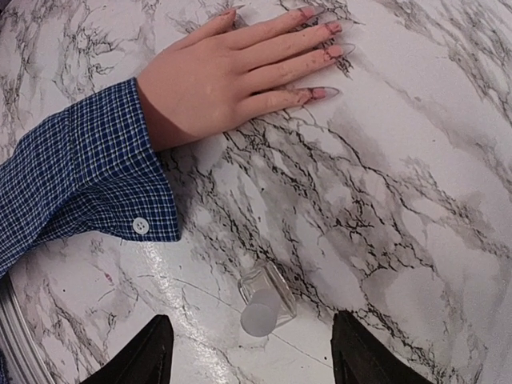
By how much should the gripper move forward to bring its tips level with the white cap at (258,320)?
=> Roughly 1.1 cm
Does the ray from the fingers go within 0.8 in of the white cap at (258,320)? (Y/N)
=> Y
